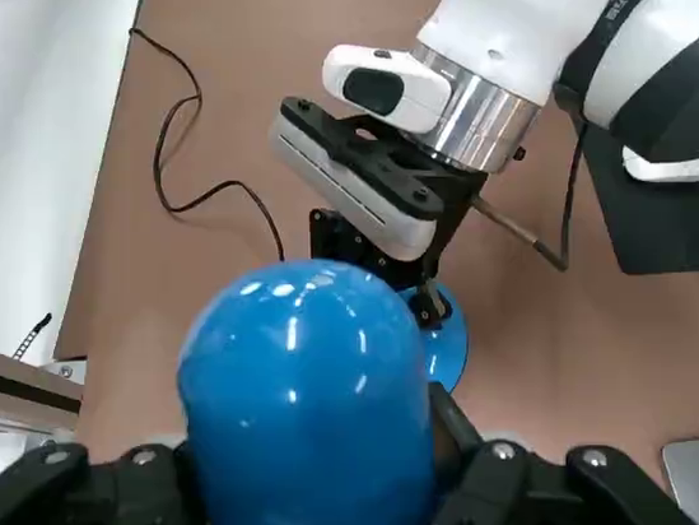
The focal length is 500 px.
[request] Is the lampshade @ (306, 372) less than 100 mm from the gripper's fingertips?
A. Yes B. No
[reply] A
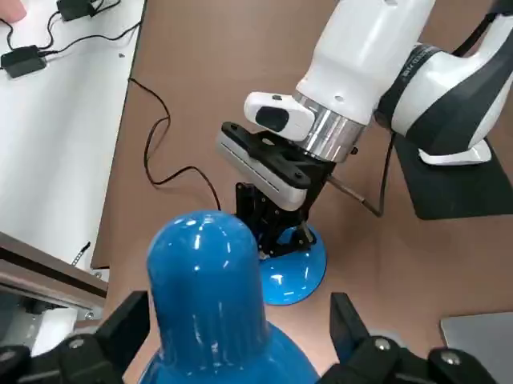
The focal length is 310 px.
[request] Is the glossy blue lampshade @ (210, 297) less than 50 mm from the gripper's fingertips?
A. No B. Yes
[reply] B
